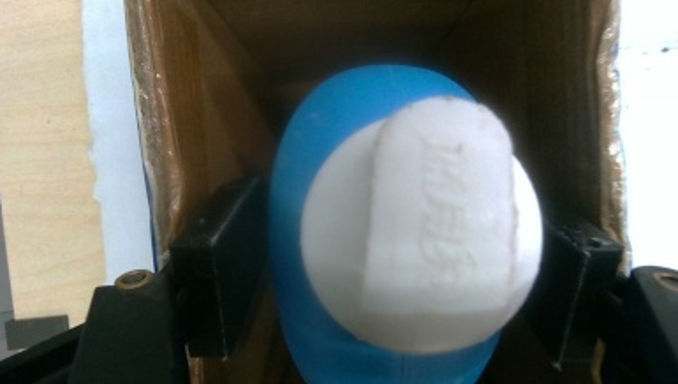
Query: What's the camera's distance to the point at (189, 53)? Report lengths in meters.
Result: 0.100 m, roughly.
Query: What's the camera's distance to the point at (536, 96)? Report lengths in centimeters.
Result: Somewhere near 10.3 cm.
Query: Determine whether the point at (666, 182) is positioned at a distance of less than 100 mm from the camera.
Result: no
